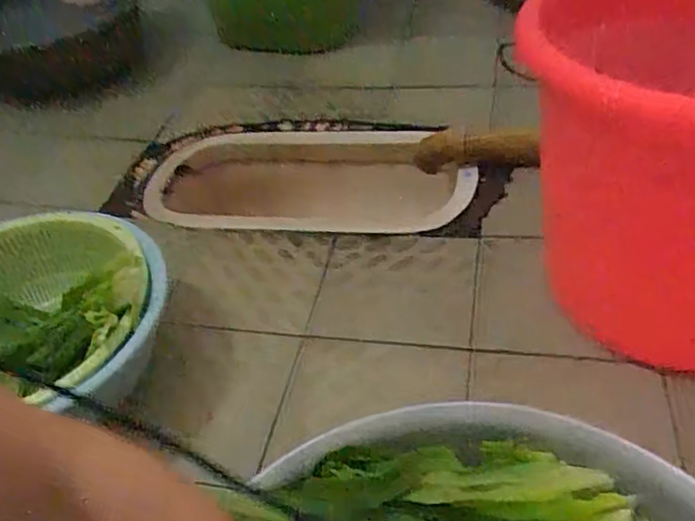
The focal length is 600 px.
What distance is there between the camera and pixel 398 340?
72.1 cm

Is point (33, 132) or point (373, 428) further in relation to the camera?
point (33, 132)

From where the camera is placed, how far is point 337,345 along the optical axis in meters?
0.73

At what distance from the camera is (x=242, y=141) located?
1.17 m

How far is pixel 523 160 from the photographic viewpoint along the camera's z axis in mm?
921

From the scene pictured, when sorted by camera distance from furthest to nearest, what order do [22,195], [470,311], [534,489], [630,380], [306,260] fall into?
1. [22,195]
2. [306,260]
3. [470,311]
4. [630,380]
5. [534,489]

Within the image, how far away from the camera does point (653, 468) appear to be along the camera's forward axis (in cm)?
43.5

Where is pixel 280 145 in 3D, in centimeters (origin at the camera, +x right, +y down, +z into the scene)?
(-12.7, -21.9, 114.3)

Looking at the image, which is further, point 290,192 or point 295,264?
point 290,192

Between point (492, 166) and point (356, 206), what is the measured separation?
0.997 feet

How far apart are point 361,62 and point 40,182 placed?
2.122 feet

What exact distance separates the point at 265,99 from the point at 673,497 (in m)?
1.06

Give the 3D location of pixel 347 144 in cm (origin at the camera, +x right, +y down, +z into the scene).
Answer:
(-0.1, -21.2, 110.1)

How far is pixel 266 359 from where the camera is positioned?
0.76m

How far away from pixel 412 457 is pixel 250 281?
44.6 cm

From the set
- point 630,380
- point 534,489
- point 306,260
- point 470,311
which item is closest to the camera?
point 534,489

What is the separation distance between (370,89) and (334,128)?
11.7 centimetres

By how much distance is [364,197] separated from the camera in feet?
3.78

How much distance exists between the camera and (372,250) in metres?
0.84

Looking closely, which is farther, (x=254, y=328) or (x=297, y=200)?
(x=297, y=200)

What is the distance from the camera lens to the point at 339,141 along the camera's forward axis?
1.10m

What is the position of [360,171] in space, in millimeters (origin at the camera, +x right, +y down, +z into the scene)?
(24, -167, 1128)

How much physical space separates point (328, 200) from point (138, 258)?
587 mm
